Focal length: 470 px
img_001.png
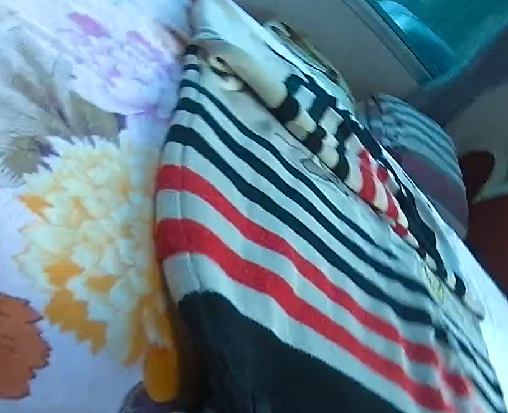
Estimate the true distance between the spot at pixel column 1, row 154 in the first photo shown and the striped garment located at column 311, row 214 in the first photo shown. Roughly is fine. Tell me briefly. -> Straight line: 19 centimetres.
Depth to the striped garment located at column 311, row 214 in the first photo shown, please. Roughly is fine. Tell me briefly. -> 28 centimetres.
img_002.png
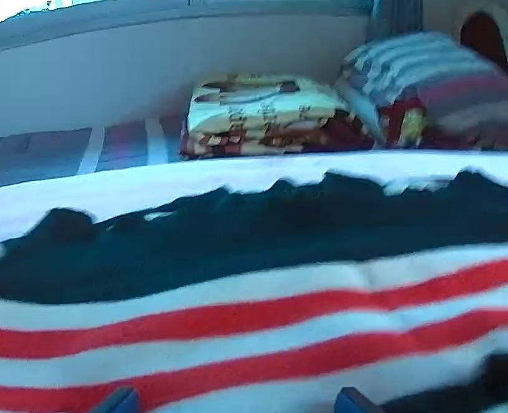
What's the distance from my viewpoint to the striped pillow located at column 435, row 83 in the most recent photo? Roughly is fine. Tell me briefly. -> Around 127 centimetres.
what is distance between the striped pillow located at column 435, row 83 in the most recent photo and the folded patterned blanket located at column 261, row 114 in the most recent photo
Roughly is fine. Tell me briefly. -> Roughly 54 centimetres.
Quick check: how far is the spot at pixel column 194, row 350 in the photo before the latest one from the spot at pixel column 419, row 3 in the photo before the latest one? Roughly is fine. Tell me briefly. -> ~227 centimetres
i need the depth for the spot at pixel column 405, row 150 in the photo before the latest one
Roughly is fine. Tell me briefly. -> 164 centimetres or so.
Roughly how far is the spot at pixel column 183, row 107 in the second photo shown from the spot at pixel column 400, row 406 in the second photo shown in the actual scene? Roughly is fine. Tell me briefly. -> Close to 166 centimetres.
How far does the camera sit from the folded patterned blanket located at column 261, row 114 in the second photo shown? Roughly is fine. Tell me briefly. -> Around 119 centimetres.
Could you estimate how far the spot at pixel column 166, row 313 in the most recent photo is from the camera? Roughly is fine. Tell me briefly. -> Maybe 20 centimetres.
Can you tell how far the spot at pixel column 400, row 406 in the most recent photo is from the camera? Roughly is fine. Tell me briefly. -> 15 centimetres.
